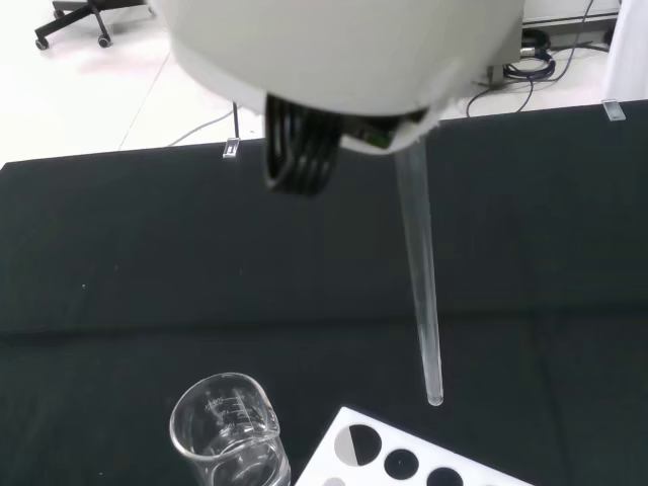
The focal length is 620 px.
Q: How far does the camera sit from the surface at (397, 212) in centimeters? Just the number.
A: 70.7
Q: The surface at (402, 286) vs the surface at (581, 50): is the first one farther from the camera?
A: Nope.
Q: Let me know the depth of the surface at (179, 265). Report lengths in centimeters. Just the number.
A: 69.1
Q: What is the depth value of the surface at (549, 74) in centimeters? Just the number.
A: 241.0
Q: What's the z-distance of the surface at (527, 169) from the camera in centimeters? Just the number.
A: 73.0
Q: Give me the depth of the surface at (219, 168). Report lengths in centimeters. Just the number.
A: 82.5
